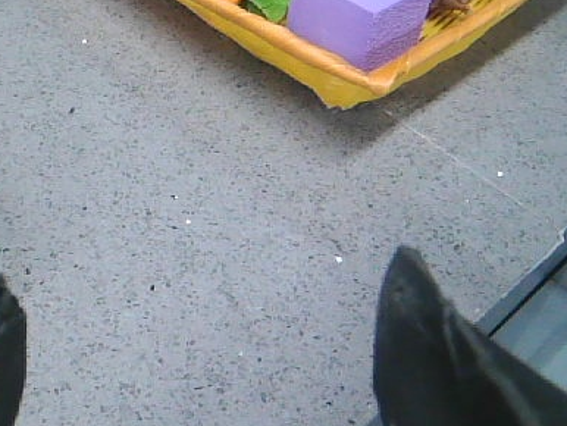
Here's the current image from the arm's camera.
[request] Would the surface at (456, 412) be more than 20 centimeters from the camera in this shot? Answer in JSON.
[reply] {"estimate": false}
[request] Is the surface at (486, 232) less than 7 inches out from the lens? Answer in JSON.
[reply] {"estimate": false}
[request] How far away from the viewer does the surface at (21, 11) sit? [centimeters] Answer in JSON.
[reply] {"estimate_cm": 48.0}
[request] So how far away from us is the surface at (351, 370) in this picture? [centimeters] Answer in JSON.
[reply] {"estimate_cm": 33.5}
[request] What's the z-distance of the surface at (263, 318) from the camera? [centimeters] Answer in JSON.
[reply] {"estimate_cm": 34.7}
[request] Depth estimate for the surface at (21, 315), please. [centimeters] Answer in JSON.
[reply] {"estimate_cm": 10.1}
